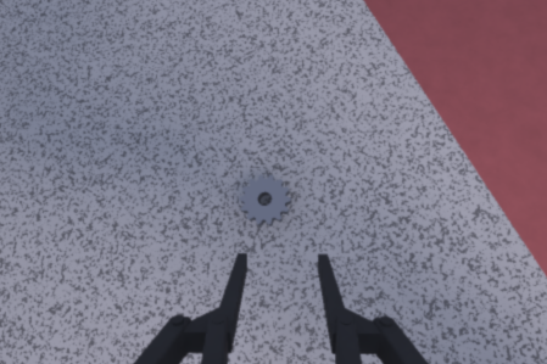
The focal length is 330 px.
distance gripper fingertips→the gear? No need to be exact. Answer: 10cm
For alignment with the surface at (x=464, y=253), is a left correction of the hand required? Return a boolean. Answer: false
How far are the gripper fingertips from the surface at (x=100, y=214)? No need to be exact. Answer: 19cm
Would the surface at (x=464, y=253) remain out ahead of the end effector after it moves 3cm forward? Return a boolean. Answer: true
